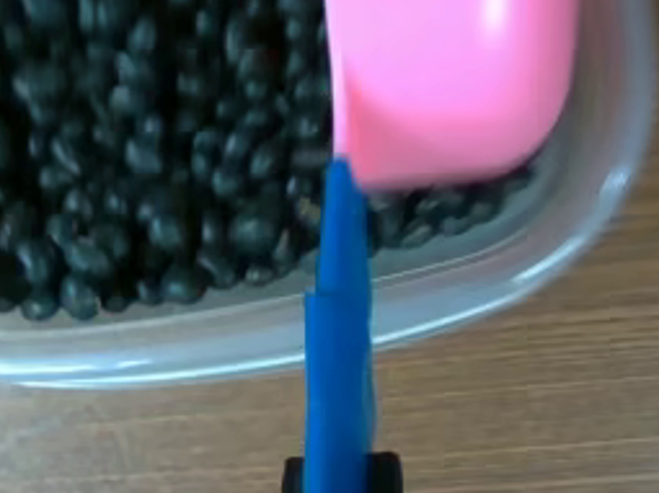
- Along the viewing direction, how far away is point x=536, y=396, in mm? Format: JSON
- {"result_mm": 221}
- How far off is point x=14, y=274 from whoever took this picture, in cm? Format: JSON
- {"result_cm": 17.4}
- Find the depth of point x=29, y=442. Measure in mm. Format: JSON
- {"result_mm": 238}
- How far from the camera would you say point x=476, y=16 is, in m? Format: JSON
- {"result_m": 0.120}
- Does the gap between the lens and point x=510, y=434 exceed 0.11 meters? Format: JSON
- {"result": true}
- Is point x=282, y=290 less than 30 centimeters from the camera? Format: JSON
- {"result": true}
